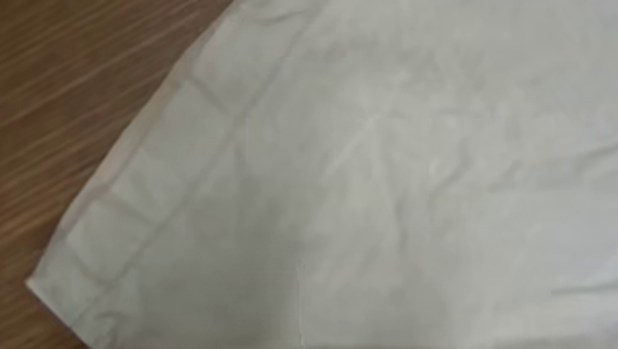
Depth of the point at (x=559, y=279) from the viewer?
24.7 cm

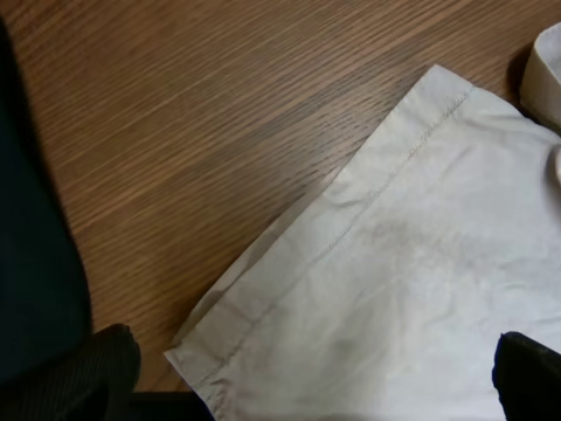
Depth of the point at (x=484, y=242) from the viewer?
23.3 cm

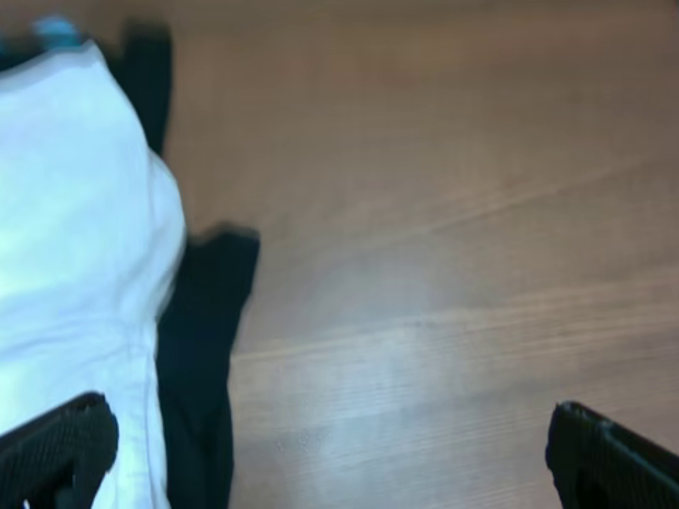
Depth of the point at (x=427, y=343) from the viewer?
38.6 cm

